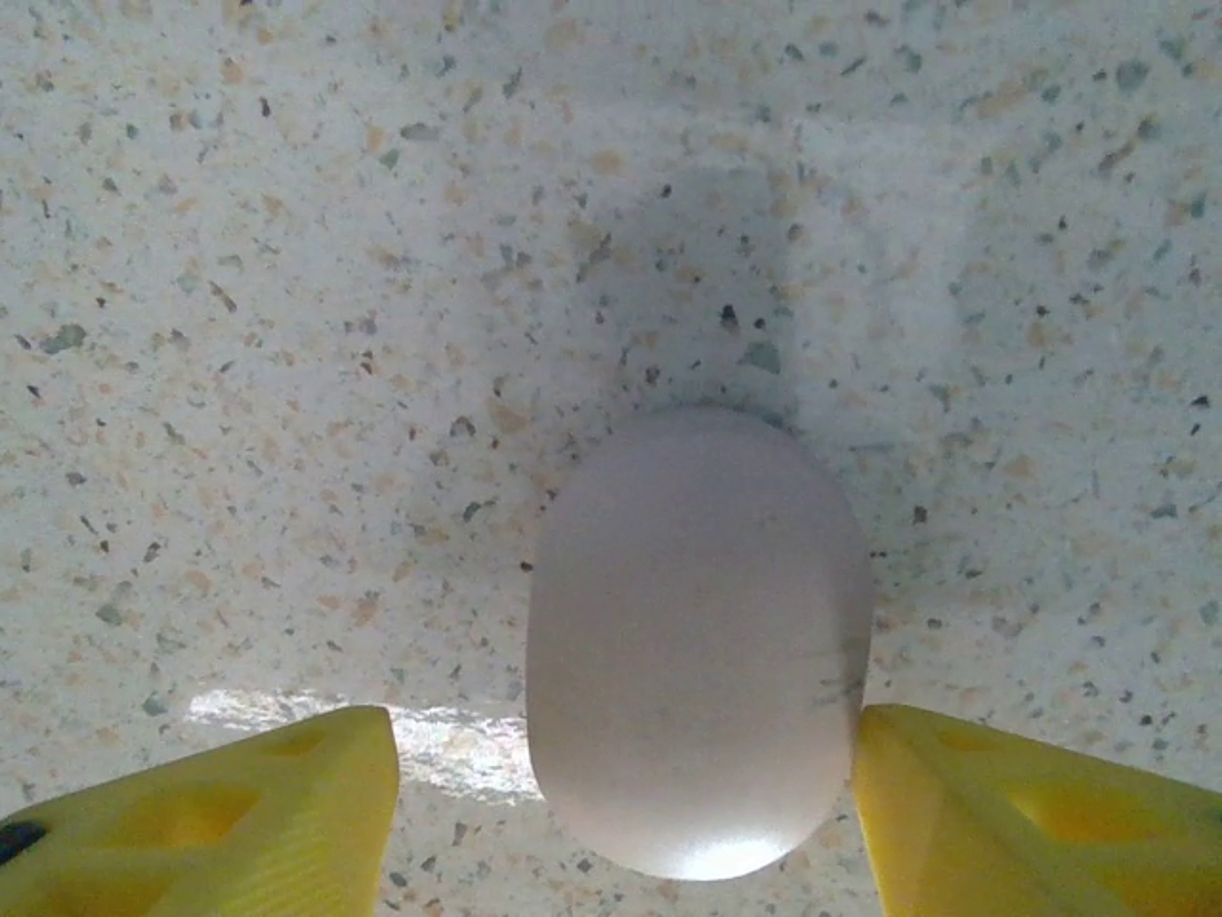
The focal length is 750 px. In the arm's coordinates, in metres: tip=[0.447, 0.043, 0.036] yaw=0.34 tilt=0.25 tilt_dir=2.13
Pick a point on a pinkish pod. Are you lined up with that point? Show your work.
Pinkish pod: at (697, 612)
Where the gripper would land: (624, 743)
Gap right in the image ≈ 0.009 m
Gap up in the image ≈ 0.018 m
Image right, in the arm's axes = (cos(yaw), sin(yaw)) = (cos(0.34), sin(0.34)) = (0.943, 0.333)
Image up, in the arm's axes = (-sin(yaw), cos(yaw)) = (-0.333, 0.943)
Move = gap right · image right + gap up · image up = 0.009 · (0.943, 0.333) + 0.018 · (-0.333, 0.943) = (0.002, 0.020) m
Goal = tip + move = (0.447, 0.043) + (0.002, 0.020) = (0.449, 0.063) m
Distance to move = √(0.002² + 0.020²) = 0.02010 m
Lined up (within 0.02 m)? 0.02010 ≥ 0.02, so no
